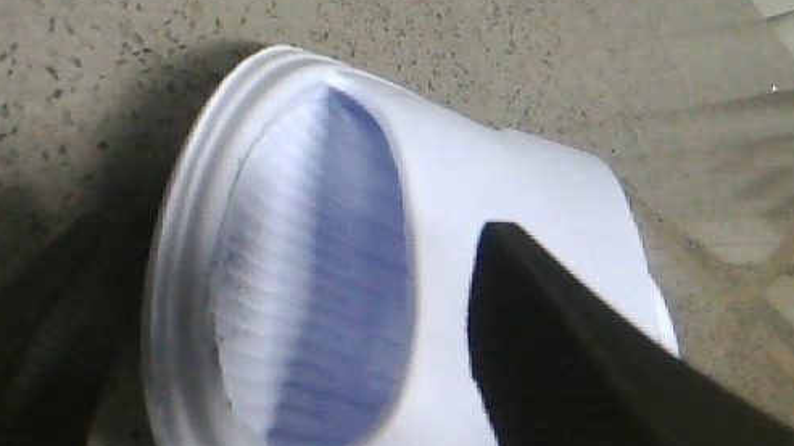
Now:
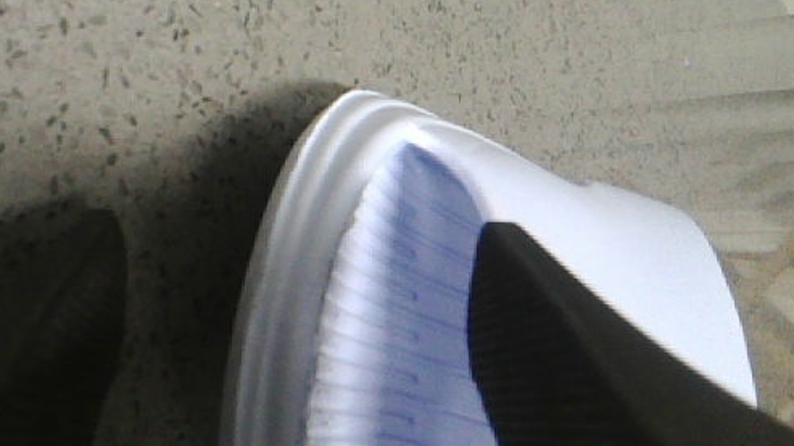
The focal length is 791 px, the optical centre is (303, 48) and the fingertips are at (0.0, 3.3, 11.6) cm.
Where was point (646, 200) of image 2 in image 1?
[558, 145]
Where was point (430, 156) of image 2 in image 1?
[342, 91]
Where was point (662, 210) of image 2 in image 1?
[573, 153]
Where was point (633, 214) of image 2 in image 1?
[544, 155]
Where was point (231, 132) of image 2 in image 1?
[170, 80]
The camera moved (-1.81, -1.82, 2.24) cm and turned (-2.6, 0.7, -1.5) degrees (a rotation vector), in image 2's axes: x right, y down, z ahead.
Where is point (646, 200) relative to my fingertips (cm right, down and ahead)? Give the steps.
In image 1: (558, 145)
Lens distortion: small
Without the rotation = (558, 145) rotated by (2.6, -0.7, 1.5) degrees = (544, 115)
Parallax in x = 544 - 646 = -102 px
Pixels from centre = 544 - 303 = 241 px
Depth = (focal length * move right - pixels from centre * move ahead) / parallax = (791 * (-1.81) - 241 * 2.24) / (-102) = (-1431.71 - 539.84) / (-102) = -1971.55 / (-102) = 19.3 cm
Right of the camera = (x - centre x) * depth / focal length = (646 - 303) * 19.3 / 791 = 8.4 cm
Down from the camera = (y - centre y) * depth / focal length = (200 - 48) * 19.3 / 791 = 3.7 cm
From the fingertips = (right, down, depth) - fingertips = (8.4, 3.7, 19.3) - (0.0, 3.3, 11.6) = (8.4, 0.4, 7.7) cm
Would the fingertips close on that exact spot? no
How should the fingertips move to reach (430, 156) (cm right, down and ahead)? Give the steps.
In image 1: (342, 91)
Lens distortion: small
Without the rotation = (342, 91) rotated by (2.6, -0.7, 1.5) degrees = (332, 56)
Parallax in y = 56 - 156 = -100 px
Pixels from centre = 56 - 48 = 8 px
Depth = (focal length * move down - pixels from centre * move ahead) / parallax = (791 * (-1.82) - 8 * 2.24) / (-100) = (-1439.62 - 17.92) / (-100) = -1457.54 / (-100) = 14.6 cm
Right of the camera = (x - centre x) * depth / focal length = (430 - 303) * 14.6 / 791 = 2.3 cm
Down from the camera = (y - centre y) * depth / focal length = (156 - 48) * 14.6 / 791 = 2.0 cm
From the fingertips = (right, down, depth) - fingertips = (2.3, 2.0, 14.6) - (0.0, 3.3, 11.6) = (2.3, -1.3, 3.0) cm
Would the fingertips close on that exact spot? no
